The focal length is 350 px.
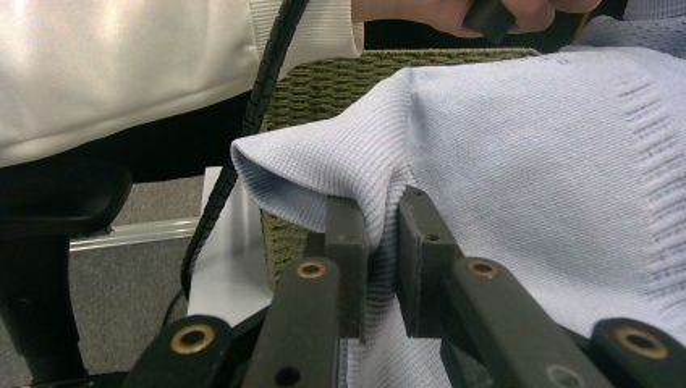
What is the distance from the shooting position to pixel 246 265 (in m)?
0.31

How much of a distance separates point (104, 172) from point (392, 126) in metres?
0.32

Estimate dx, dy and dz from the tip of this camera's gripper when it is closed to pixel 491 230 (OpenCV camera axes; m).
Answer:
(0.051, 0.008, 0.028)

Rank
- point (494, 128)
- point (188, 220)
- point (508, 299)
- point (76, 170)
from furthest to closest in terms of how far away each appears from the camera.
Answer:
point (188, 220), point (76, 170), point (494, 128), point (508, 299)

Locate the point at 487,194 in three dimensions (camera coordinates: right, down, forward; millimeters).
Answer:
(59, 1, 142)

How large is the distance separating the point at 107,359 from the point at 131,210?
1.892ft

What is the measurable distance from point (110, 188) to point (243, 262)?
138 millimetres

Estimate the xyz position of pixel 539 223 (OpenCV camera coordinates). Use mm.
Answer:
(75, 12, 133)

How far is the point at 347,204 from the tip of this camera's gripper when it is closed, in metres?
0.02

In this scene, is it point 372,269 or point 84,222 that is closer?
point 372,269

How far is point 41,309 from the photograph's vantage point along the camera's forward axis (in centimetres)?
37.0

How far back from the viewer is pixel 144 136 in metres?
1.10

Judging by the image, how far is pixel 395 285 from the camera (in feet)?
0.31

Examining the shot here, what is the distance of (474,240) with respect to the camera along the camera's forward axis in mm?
140

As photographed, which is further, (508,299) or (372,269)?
(372,269)

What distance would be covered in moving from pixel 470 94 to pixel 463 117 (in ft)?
0.04

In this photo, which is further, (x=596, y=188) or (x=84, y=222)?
(x=84, y=222)

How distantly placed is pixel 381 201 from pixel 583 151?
0.302 ft

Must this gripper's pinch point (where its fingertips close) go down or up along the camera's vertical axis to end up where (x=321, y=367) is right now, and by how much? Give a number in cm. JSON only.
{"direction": "down", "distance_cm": 1.8}

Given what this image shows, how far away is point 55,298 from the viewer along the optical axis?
0.37 m

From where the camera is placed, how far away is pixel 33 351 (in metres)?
0.39

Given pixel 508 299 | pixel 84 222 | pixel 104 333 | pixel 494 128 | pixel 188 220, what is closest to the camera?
pixel 508 299

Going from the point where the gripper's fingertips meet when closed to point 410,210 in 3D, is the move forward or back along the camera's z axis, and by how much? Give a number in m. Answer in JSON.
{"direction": "back", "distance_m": 0.022}

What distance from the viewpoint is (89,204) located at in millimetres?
294

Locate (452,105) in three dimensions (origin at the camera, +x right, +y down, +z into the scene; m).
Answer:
(0.047, -0.038, 0.151)

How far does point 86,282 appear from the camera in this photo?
41.83 inches

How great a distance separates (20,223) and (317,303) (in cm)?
33.1
